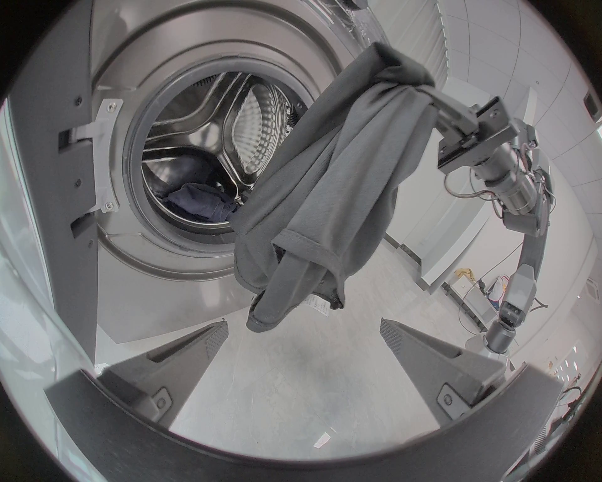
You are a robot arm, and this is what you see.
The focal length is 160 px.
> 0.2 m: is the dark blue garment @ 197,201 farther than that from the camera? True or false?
True.
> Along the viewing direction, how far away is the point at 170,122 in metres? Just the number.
0.276
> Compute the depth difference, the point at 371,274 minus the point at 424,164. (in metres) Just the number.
-0.648
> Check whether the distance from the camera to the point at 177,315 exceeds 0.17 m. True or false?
True.
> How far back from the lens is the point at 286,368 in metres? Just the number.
0.434
